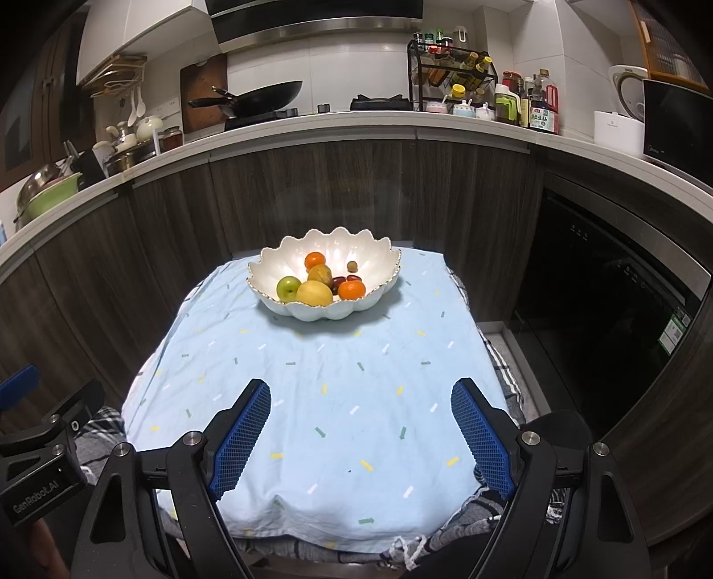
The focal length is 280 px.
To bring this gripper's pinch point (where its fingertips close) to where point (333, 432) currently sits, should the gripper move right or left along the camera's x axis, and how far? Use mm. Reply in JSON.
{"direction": "left", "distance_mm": 32}

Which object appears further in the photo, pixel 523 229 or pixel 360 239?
pixel 523 229

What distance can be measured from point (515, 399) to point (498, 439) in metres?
0.287

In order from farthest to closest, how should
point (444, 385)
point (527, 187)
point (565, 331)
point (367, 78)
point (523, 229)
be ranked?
point (367, 78) > point (523, 229) > point (527, 187) > point (565, 331) > point (444, 385)

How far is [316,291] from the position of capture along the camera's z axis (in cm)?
42.8

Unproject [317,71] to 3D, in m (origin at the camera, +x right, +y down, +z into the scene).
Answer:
(-0.189, -1.031, 0.866)

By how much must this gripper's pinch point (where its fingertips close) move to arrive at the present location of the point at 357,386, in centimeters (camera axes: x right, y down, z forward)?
(-0.5, 6.4, 21.0)

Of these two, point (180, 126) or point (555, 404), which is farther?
point (180, 126)

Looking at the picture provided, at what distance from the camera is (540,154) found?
588mm

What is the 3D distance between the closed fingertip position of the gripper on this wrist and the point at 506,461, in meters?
0.079

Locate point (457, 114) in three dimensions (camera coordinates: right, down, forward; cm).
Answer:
(35.0, -69.2, 76.7)

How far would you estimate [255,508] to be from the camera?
20.7cm

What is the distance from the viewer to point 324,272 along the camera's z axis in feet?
1.595

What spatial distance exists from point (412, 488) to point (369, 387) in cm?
14.2

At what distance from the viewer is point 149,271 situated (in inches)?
32.08

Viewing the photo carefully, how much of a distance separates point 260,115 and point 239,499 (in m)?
1.009

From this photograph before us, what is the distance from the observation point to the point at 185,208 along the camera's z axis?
70.0 cm

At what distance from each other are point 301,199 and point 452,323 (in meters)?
0.538

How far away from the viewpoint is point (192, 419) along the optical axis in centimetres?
29.0

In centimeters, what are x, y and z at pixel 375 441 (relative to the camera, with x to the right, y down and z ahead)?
(1.6, 14.5, 27.4)

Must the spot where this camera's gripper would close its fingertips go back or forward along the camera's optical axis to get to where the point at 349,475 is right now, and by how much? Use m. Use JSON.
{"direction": "forward", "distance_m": 0.113}

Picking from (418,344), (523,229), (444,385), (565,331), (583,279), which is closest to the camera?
(444,385)

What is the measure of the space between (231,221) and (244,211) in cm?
5.5

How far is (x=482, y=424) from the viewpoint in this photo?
8.0 centimetres

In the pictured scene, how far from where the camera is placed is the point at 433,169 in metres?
0.661

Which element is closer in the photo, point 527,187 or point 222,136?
point 222,136

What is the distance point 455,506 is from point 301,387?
0.234 meters
